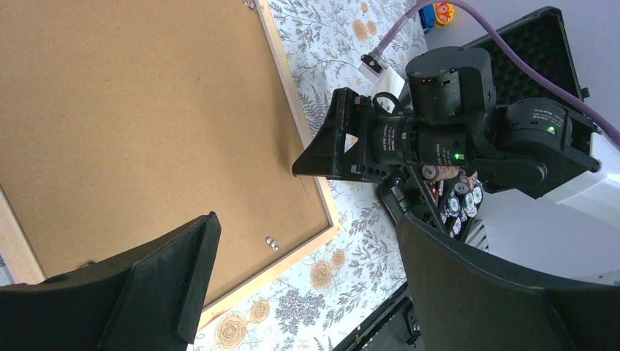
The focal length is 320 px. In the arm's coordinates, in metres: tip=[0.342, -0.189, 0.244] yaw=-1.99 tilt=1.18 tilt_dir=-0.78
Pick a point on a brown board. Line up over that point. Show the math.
Brown board: pixel (149, 133)
Where the gripper would land: (163, 226)
Offset right in the picture ~ -0.022 m
Offset up in the picture ~ 0.094 m
Picture right, in the arm's axes = (cos(yaw), sin(yaw)) = (cos(-1.99), sin(-1.99)) = (-0.407, -0.913)
Picture up, in the arm's axes = (-sin(yaw), cos(yaw)) = (0.913, -0.407)
Move = offset right * picture right + offset up * picture up = -0.022 * (-0.407, -0.913) + 0.094 * (0.913, -0.407) = (0.095, -0.018) m
Goal = tip + move = (0.342, -0.189) + (0.095, -0.018) = (0.437, -0.207) m
Distance to move = sqrt(0.095**2 + (-0.018)**2) = 0.097 m
Lined up already (within 0.02 m)? 0.097 >= 0.02, so no
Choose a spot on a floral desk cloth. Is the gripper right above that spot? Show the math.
Floral desk cloth: pixel (304, 312)
Where the gripper would land: (163, 226)
Offset right in the picture ~ 0.193 m
Offset up in the picture ~ -0.113 m
Picture right, in the arm's axes = (cos(yaw), sin(yaw)) = (cos(-1.99), sin(-1.99)) = (-0.407, -0.913)
Picture up, in the arm's axes = (-sin(yaw), cos(yaw)) = (0.913, -0.407)
Move = offset right * picture right + offset up * picture up = 0.193 * (-0.407, -0.913) + (-0.113) * (0.913, -0.407) = (-0.182, -0.130) m
Goal = tip + move = (0.342, -0.189) + (-0.182, -0.130) = (0.160, -0.319) m
Distance to move = sqrt((-0.182)**2 + (-0.130)**2) = 0.224 m
Lined up (within 0.02 m)? 0.224 >= 0.02, so no
